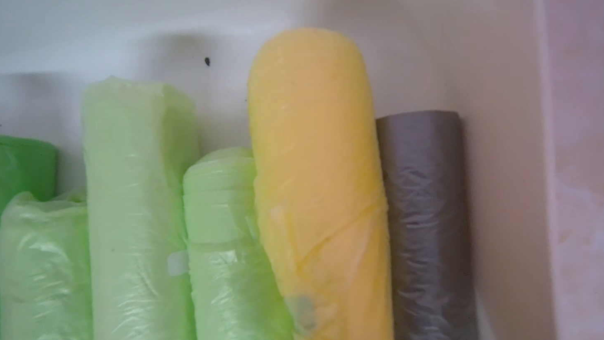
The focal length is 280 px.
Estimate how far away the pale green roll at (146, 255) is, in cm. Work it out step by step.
Actual size ≈ 3.8 cm
Edges: (91, 258), (184, 253)
Size in pixels = √((184 − 91)² + (258 − 253)²) = 93 px
Depth = focal length × actual size ÷ size in pixels = 280 × 3.8 ÷ 93 = 11.4 cm
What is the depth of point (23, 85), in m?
0.165
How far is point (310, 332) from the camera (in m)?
0.070
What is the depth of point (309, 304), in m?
0.071
